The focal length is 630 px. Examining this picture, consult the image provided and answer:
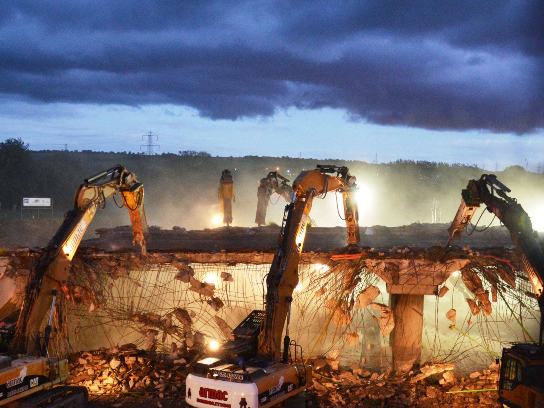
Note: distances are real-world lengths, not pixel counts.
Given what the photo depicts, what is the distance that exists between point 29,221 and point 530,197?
1913 inches

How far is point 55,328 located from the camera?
1645 centimetres

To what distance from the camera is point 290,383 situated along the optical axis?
1329cm

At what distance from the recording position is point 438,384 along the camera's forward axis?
54.3 feet

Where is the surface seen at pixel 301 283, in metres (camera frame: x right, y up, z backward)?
(0.83, -2.28, -17.75)

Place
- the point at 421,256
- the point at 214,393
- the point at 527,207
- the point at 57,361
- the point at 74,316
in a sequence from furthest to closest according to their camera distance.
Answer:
1. the point at 527,207
2. the point at 74,316
3. the point at 421,256
4. the point at 57,361
5. the point at 214,393

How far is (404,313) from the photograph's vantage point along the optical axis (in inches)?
698

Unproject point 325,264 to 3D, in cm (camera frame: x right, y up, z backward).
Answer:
(154, -176, -1805)

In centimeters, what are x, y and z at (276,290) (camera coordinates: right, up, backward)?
(10, -192, -1387)

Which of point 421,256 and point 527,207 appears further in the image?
point 527,207

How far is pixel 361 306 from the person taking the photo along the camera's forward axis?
689 inches

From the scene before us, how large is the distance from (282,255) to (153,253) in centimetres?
584

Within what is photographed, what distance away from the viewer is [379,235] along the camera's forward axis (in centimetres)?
2667

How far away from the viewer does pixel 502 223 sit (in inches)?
587

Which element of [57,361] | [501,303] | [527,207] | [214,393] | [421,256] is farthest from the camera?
[527,207]

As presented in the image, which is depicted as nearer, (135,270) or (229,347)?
(229,347)

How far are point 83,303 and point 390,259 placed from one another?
9.00 metres

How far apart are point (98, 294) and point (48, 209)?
116 ft

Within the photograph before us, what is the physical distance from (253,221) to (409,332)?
36.2 metres

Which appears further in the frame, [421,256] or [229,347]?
[421,256]

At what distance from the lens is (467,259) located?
17.1 meters

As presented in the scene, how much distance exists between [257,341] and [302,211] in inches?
133

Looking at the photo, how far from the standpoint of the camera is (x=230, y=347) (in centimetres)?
1391
